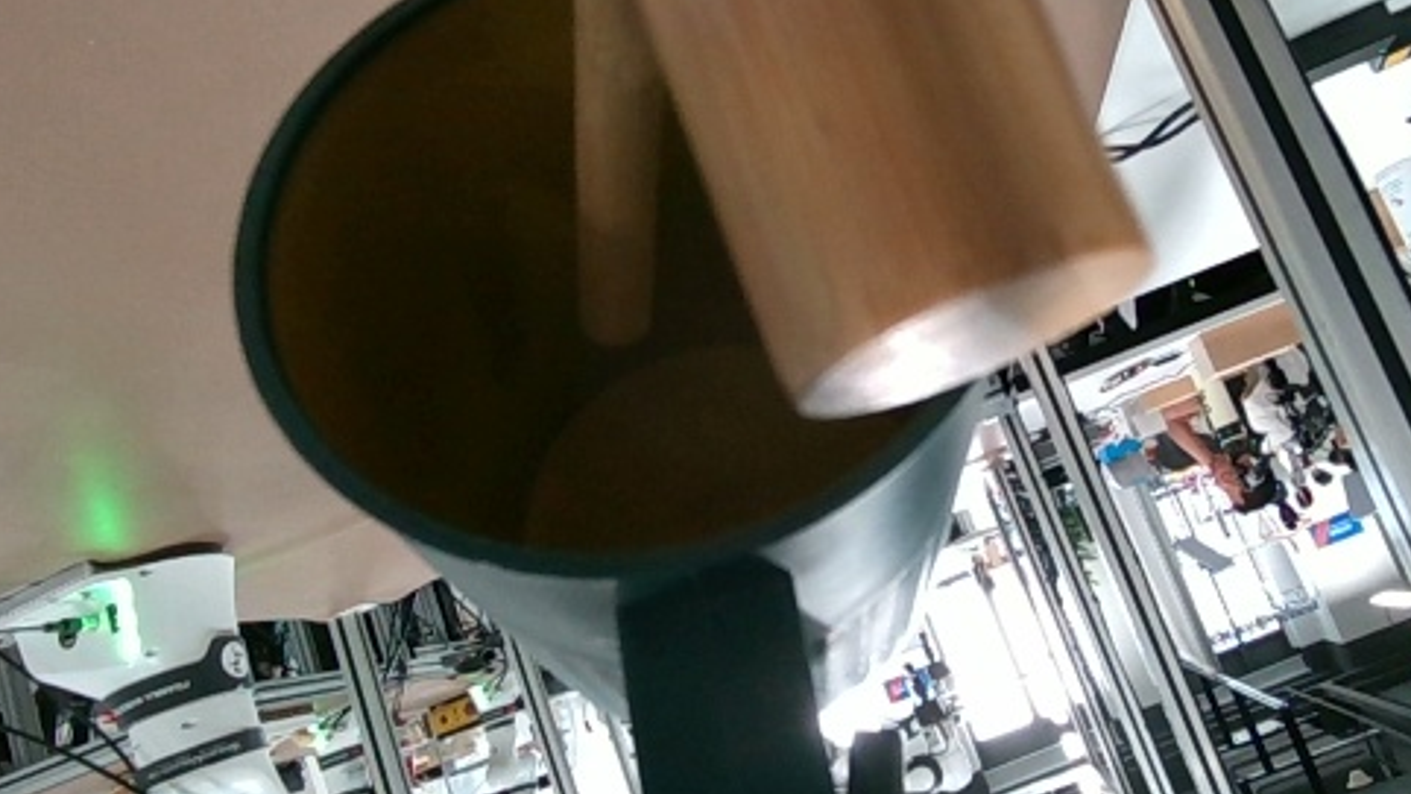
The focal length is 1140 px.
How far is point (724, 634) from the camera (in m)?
0.103
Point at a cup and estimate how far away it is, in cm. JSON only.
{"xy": [709, 555], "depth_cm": 10.1}
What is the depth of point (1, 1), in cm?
39.0
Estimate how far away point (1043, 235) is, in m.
0.064
